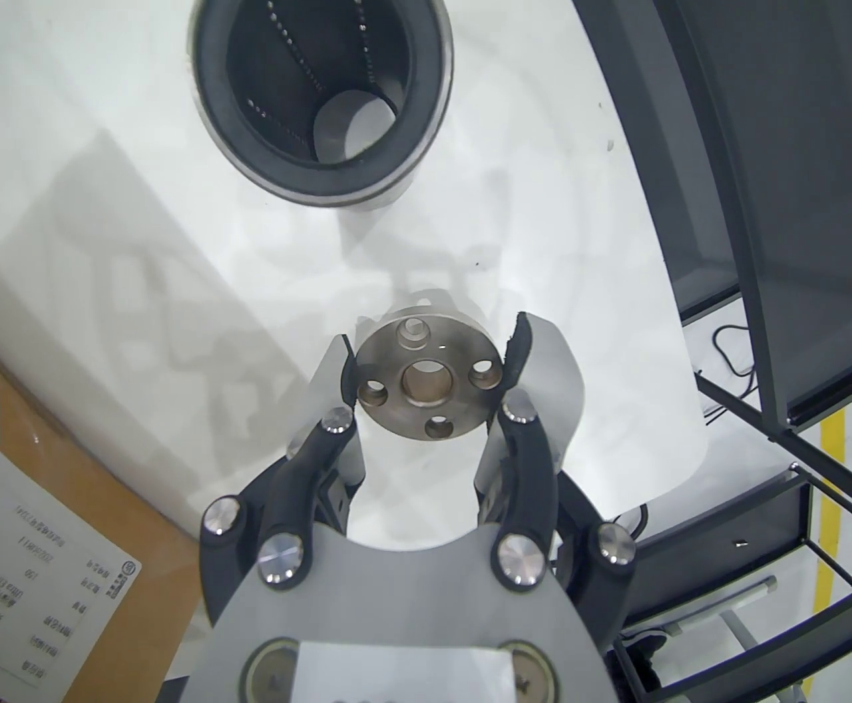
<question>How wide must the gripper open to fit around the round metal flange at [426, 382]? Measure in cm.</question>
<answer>5.1 centimeters</answer>
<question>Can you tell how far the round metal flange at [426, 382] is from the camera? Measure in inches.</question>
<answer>4.7 inches</answer>
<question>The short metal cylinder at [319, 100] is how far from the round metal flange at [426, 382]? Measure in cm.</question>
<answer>11.0 centimeters</answer>
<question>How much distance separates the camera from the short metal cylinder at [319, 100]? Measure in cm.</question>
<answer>11.1 centimeters</answer>
